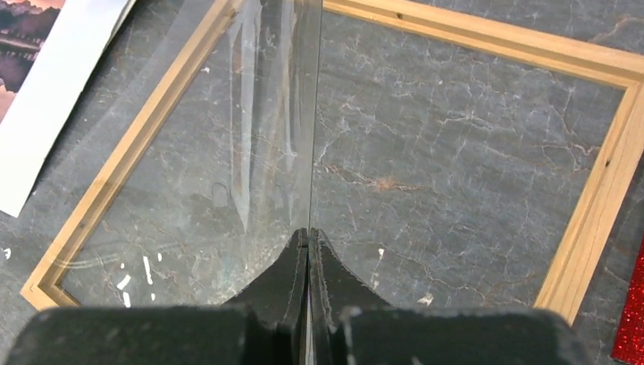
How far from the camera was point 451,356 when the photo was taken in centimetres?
3.1

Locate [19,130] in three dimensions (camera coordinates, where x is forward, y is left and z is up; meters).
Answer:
(0.444, 0.357, 0.062)

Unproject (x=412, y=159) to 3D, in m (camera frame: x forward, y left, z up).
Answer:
(0.322, -0.074, 0.019)

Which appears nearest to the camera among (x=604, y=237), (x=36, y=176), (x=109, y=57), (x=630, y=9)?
(x=604, y=237)

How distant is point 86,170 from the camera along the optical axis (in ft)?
1.330

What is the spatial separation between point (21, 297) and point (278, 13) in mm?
389

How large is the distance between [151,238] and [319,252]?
0.956ft

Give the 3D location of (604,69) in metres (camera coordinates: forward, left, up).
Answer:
(0.302, -0.217, 0.087)

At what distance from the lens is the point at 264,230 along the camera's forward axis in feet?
1.089

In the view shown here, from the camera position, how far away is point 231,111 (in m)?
0.385

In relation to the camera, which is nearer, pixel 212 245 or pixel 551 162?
pixel 551 162

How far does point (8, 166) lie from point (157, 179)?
20.5 centimetres

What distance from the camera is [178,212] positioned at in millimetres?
359

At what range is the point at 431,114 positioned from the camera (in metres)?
0.332

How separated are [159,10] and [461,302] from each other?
0.458m

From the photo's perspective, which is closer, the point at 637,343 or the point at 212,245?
the point at 637,343

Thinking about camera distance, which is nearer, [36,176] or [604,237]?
[604,237]

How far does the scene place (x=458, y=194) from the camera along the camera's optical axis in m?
0.303

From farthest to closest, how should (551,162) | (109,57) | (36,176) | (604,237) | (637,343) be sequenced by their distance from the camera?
(109,57) > (36,176) > (551,162) > (604,237) > (637,343)

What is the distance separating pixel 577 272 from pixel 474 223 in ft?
0.233

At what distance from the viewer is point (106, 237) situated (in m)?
0.369

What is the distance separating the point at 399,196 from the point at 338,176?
5.4 centimetres

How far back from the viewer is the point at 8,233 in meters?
0.401
